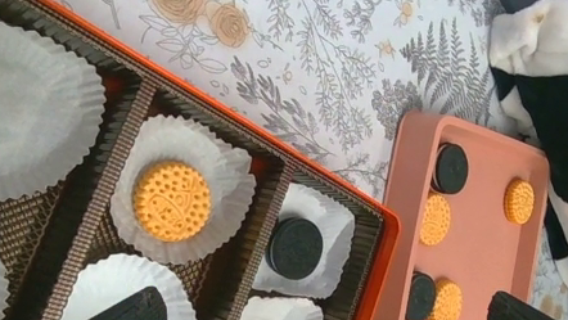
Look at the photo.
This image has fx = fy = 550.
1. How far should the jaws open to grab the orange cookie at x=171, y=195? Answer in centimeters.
~4.7 centimeters.
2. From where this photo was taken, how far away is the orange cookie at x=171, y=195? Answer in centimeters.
~33.3 centimeters.
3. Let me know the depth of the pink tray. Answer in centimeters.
~58.3 centimeters.
